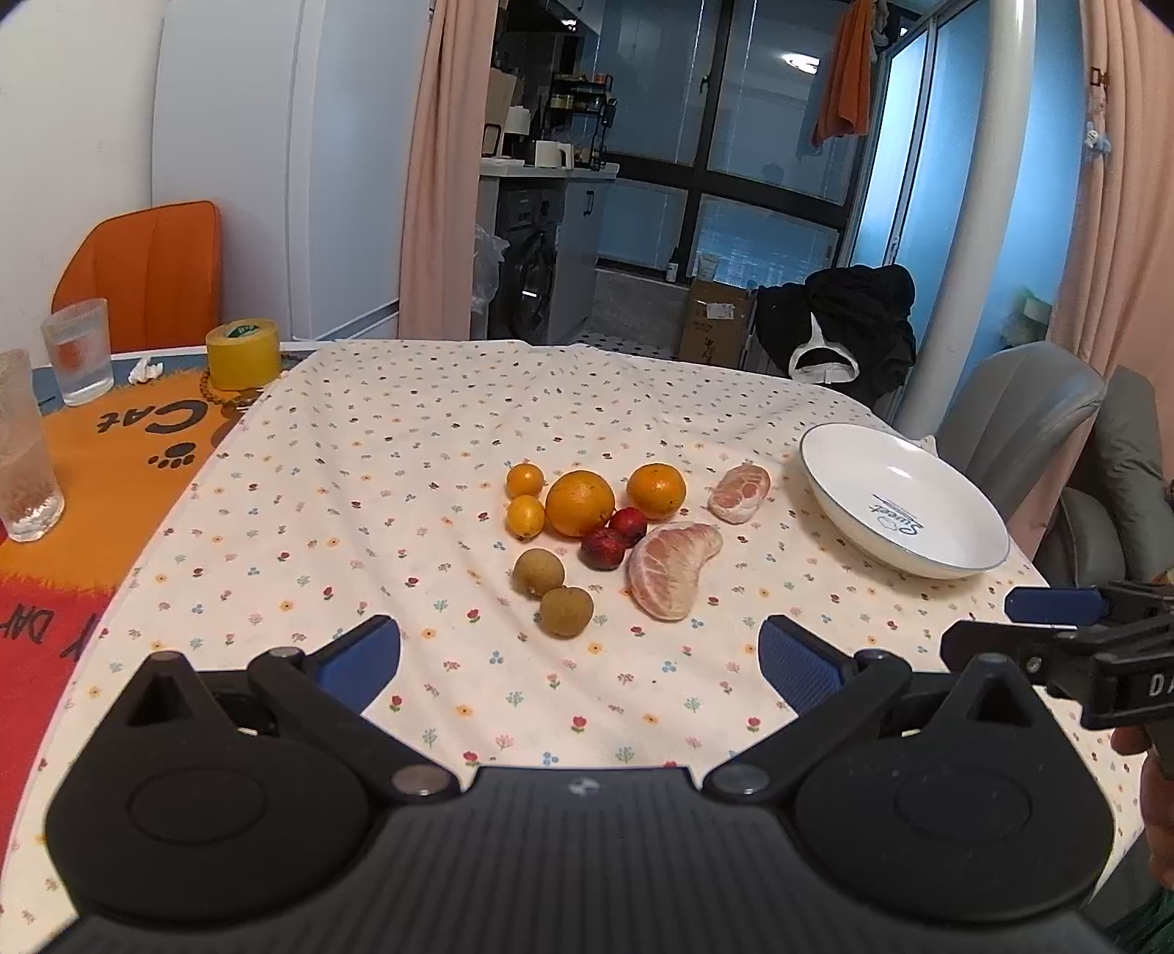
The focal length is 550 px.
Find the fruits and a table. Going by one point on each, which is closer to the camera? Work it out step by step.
Fruits: at (588, 529), depth ≈ 33.8 cm
Table: at (441, 441), depth ≈ 41.8 cm
Compare the depths: 33.8 < 41.8
Answer: fruits
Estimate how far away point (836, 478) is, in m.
0.45
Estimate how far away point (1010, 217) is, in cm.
93.0
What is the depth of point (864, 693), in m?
0.08
